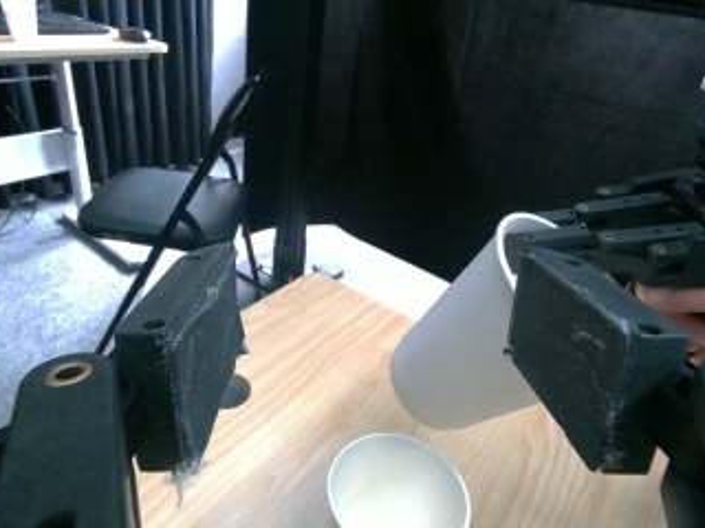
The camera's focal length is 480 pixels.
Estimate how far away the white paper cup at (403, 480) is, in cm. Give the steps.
Real span: about 8.5 cm
Edge pixels: (329, 480), (461, 480)
Span in the image = 461 - 329 = 132 px
Depth = focal length * real span / span in the image = 480 * 8.5 / 132 = 30.9 cm
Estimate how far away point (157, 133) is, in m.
2.25
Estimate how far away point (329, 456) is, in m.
0.43
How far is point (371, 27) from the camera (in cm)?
137.0
